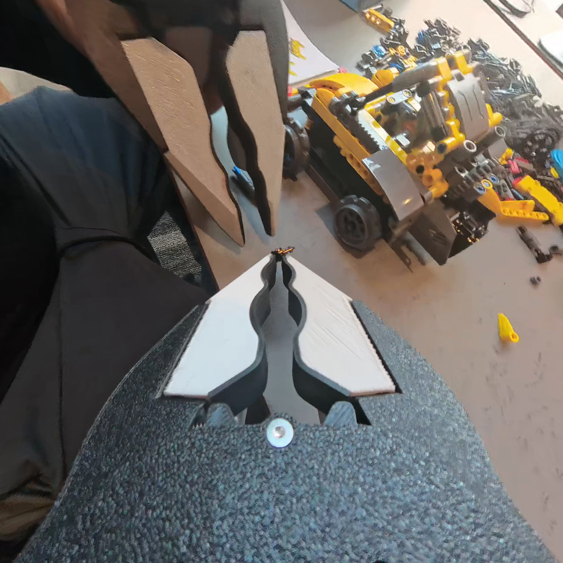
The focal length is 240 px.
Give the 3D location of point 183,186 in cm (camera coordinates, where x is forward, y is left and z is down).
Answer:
(17.9, 7.4, -7.2)

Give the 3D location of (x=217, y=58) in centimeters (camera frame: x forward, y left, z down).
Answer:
(12.3, 3.3, -11.6)

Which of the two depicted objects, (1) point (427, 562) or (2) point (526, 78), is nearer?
(1) point (427, 562)

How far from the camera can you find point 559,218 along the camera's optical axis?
0.23 metres

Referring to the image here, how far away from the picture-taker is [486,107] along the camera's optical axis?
0.14 meters

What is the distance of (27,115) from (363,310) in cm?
44.1

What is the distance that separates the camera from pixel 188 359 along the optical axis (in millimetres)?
72

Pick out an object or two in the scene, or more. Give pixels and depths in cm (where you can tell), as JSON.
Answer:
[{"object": "black wheel", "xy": [356, 220], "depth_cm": 16.7}, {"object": "small black pin", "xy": [283, 250]}, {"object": "vehicle", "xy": [396, 137], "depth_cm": 17.1}, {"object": "blue-tipped pin", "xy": [242, 179]}]

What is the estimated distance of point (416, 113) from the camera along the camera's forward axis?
0.16 meters

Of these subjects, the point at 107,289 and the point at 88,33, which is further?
the point at 107,289

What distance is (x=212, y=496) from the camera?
43 mm

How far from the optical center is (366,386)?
0.215 feet

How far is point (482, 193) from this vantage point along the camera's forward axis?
0.464 ft

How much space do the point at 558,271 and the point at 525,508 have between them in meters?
0.20

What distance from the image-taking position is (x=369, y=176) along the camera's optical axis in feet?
0.55

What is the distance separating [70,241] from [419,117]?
1.060 feet

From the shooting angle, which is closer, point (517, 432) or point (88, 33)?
point (88, 33)

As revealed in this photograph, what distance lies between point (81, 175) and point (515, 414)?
1.549 feet
